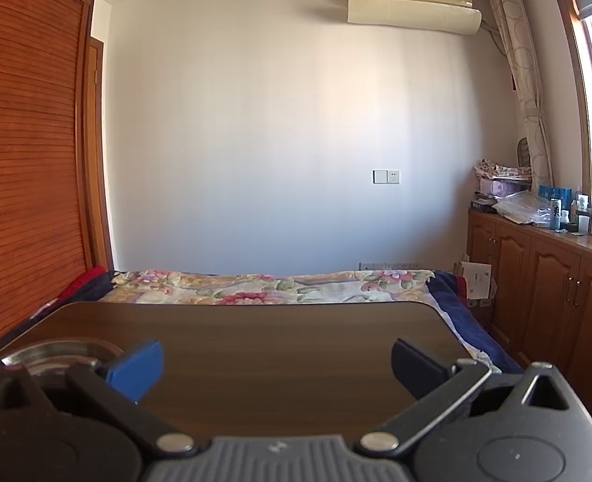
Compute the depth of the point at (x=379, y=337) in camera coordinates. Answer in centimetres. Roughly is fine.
Approx. 43 cm.
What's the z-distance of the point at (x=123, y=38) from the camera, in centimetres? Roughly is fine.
Approx. 199 cm.
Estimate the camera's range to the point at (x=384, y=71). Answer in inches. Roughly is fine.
Approx. 78 in.
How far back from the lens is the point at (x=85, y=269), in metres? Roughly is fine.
Approx. 1.26 m.
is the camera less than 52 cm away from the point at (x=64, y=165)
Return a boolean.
False
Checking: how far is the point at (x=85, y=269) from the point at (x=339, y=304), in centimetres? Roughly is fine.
Approx. 120 cm.
